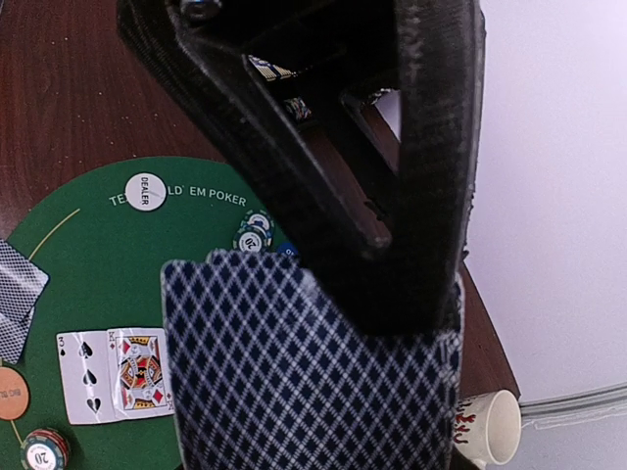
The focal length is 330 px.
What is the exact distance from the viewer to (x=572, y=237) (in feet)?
1.507

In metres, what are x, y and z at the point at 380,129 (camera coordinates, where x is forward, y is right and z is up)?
(0.651, 0.129, 0.211)

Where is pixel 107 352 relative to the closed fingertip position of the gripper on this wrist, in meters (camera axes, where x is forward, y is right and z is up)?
(0.155, -0.193, -0.054)

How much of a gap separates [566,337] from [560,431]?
0.639 feet

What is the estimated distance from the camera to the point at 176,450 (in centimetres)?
24.7

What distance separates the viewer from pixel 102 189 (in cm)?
30.7

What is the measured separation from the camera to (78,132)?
12.36 inches

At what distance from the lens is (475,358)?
52.8 centimetres

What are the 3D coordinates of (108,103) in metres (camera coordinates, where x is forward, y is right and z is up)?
(0.349, -0.271, 0.167)

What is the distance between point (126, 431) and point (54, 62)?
47.0 cm

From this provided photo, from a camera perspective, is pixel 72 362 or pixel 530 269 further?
pixel 530 269

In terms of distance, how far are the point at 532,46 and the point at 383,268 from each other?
23.99 inches

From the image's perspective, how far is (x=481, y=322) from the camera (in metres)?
0.579

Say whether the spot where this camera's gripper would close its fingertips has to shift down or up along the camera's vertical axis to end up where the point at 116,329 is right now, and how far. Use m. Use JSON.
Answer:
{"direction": "down", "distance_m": 0.035}

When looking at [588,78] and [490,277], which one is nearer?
[588,78]

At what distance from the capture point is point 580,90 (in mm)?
388

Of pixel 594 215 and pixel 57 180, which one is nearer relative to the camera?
pixel 57 180

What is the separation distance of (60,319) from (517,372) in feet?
2.563

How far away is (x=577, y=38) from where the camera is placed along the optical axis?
14.19 inches

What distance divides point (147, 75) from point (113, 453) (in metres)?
0.468

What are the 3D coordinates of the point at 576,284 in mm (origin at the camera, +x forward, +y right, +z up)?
(466, 464, -93)

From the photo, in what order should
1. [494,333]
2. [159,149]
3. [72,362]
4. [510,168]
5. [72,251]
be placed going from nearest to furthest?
[72,362] < [72,251] < [159,149] < [510,168] < [494,333]

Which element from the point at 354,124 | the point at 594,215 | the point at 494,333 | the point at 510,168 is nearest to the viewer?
the point at 354,124

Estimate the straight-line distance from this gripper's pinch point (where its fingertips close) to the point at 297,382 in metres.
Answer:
0.050

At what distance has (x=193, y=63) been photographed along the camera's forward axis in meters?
0.047

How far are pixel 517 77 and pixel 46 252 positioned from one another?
0.711 metres

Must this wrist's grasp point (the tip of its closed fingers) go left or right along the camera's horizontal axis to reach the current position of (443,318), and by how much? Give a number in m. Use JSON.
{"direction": "right", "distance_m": 0.019}
